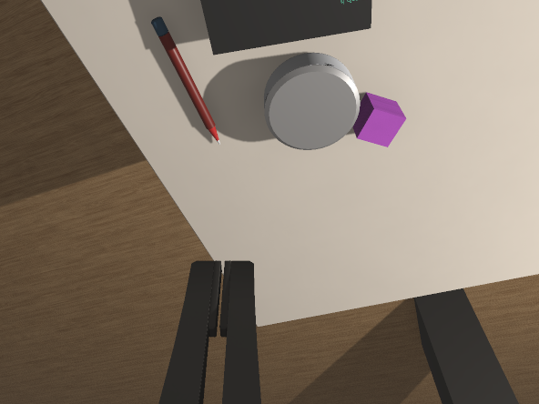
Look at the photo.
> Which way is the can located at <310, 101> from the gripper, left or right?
right
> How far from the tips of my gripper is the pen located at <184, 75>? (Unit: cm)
27 cm
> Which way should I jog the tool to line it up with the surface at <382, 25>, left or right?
right
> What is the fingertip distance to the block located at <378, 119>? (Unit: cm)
28 cm
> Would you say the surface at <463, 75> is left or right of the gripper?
right
